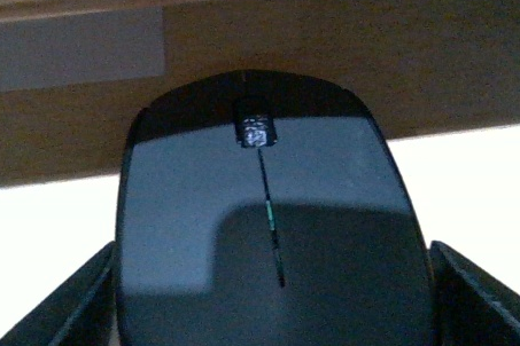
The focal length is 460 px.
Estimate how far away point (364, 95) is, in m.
0.125
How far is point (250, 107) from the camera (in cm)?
9.9
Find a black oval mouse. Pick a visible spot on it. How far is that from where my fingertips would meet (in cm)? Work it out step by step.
Where the fingertips would meet: pixel (264, 255), depth ≈ 10.0 cm
Black oval mouse: pixel (276, 301), depth ≈ 7.6 cm
Ahead = object depth − fingertip depth = 7.6 − 10.0 = -2.4 cm
Right of the fingertips ≈ 0.0 cm
Down from the fingertips ≈ 0.2 cm
Distance = √(ahead² + right² + down²) = √((-2.4)² + 0.0² + 0.2²) = 2.4 cm
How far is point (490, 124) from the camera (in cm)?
12.2
